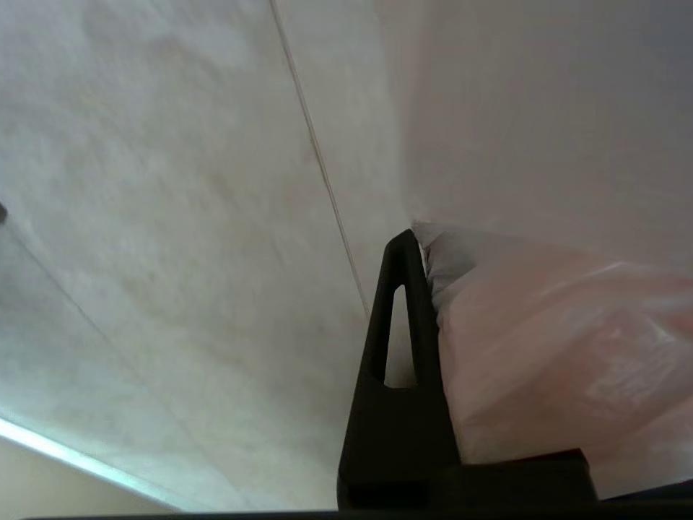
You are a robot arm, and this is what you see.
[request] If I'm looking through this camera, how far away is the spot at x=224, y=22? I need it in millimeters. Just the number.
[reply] 315
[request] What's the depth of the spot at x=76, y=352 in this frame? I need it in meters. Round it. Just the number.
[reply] 0.56
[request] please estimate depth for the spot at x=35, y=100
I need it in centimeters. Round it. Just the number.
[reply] 37
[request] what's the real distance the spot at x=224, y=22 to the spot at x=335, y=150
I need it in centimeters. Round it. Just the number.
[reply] 11
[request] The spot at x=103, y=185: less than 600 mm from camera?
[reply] Yep.
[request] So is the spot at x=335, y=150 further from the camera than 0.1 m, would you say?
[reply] Yep.
